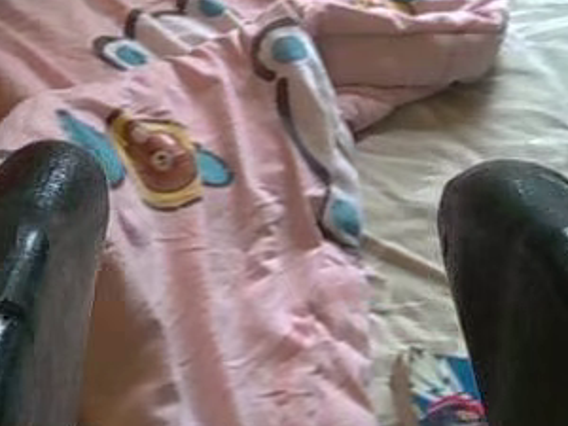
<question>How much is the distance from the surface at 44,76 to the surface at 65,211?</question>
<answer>The straight-line distance between the surface at 44,76 and the surface at 65,211 is 52.6 centimetres.</answer>
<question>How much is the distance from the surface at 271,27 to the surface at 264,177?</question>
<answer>The straight-line distance between the surface at 271,27 and the surface at 264,177 is 13.6 centimetres.</answer>
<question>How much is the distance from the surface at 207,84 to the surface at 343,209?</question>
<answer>The straight-line distance between the surface at 207,84 and the surface at 343,209 is 13.8 centimetres.</answer>
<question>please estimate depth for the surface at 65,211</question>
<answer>The surface at 65,211 lies at roughly 8.5 centimetres from the camera.</answer>
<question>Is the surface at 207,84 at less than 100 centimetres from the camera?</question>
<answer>yes</answer>
